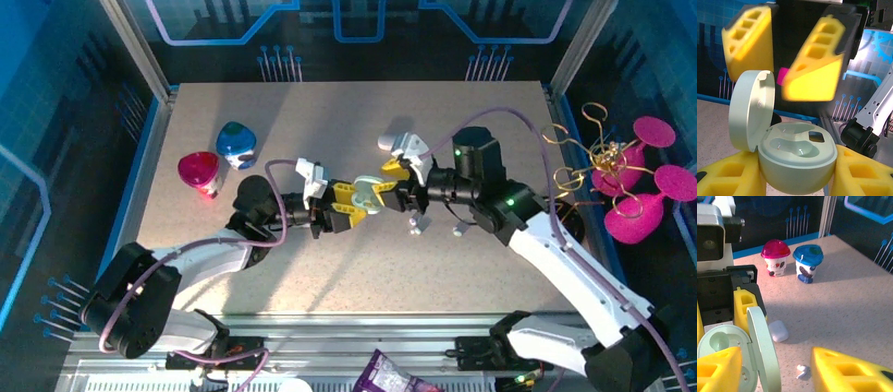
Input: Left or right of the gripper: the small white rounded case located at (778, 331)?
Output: The small white rounded case located at (778, 331)? right.
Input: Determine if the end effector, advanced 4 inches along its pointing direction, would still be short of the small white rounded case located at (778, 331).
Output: yes
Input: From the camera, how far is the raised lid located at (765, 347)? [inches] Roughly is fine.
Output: 4 inches from the camera.
